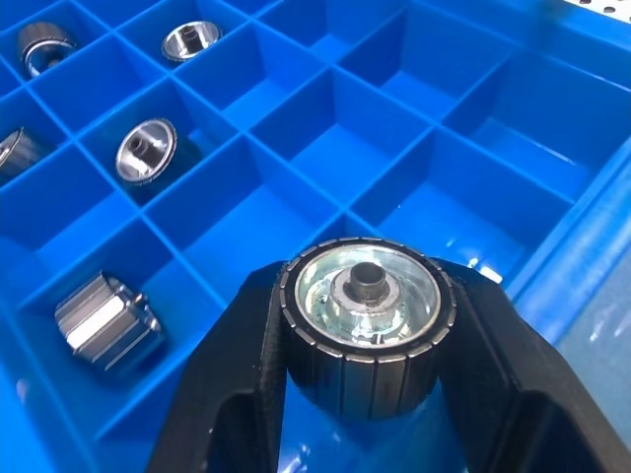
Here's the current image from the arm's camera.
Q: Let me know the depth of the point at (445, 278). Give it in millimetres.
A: 79 mm.
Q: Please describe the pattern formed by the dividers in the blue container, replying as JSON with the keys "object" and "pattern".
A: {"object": "blue container dividers", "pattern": "grid"}
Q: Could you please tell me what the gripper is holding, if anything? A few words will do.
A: A round metal part with a ridged edge
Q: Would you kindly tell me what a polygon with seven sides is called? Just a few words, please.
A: A heptagon
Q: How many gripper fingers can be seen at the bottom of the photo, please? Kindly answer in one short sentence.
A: There are two gripper fingers visible.
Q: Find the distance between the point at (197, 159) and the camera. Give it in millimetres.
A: 182 mm.
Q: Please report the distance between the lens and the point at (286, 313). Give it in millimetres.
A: 75 mm.
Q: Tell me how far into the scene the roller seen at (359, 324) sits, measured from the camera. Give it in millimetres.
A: 72 mm.
